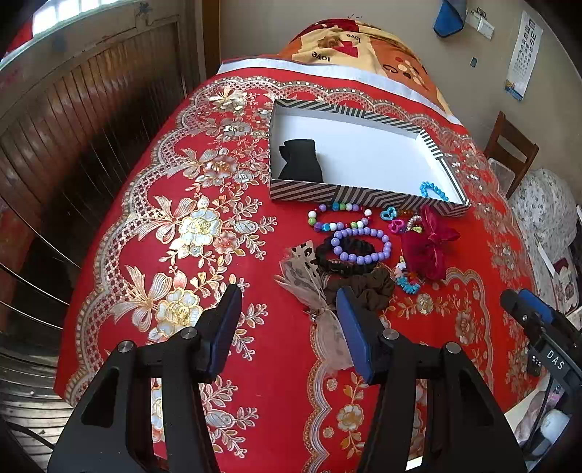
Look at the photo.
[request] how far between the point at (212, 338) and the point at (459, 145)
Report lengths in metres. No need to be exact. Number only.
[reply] 0.69
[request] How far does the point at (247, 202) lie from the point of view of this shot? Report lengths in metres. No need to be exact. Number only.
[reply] 0.27
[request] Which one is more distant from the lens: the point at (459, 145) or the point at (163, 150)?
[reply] point at (459, 145)
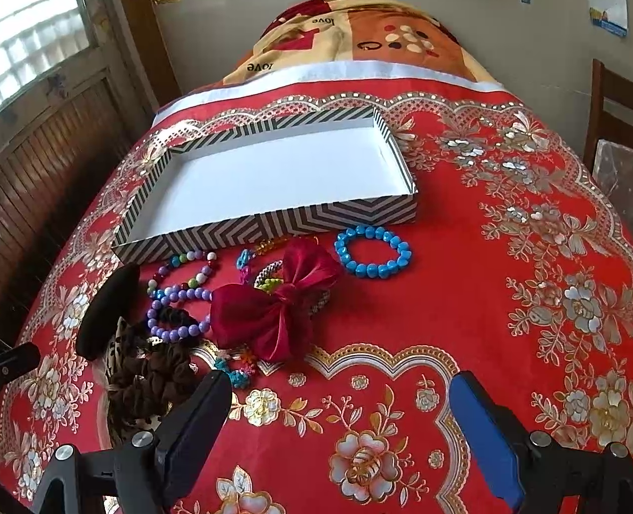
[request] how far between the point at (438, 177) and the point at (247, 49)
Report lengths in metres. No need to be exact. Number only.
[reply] 0.73
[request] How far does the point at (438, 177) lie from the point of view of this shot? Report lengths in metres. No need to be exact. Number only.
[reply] 0.34
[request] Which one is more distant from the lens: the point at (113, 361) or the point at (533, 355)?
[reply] point at (113, 361)
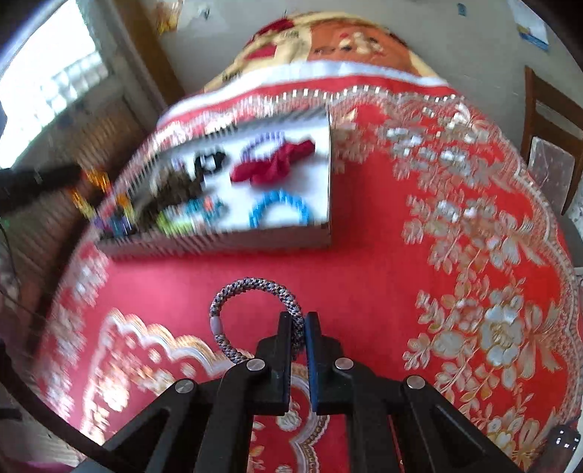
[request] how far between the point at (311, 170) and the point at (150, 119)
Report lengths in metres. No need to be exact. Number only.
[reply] 0.76
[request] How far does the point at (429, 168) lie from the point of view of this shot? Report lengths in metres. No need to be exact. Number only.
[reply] 0.23
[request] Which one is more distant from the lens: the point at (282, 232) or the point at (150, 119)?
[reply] point at (150, 119)
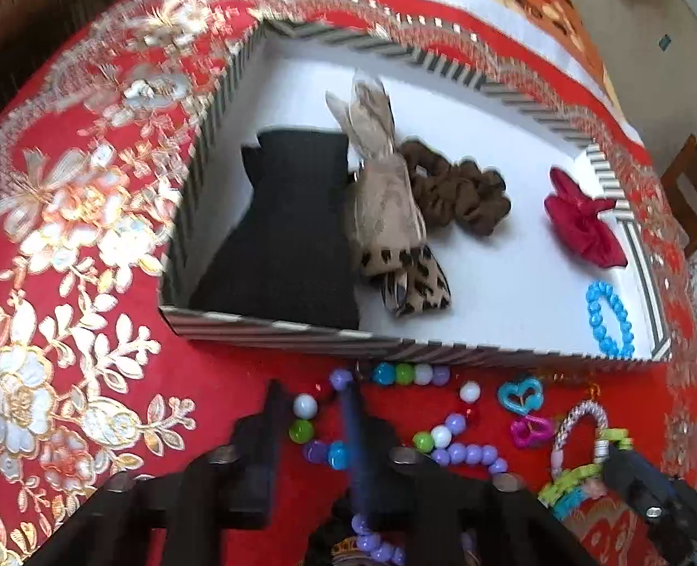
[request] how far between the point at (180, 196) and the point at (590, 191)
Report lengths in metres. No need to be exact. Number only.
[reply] 0.35
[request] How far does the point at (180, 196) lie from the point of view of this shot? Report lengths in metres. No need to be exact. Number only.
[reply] 0.11
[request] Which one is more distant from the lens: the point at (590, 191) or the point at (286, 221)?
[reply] point at (590, 191)
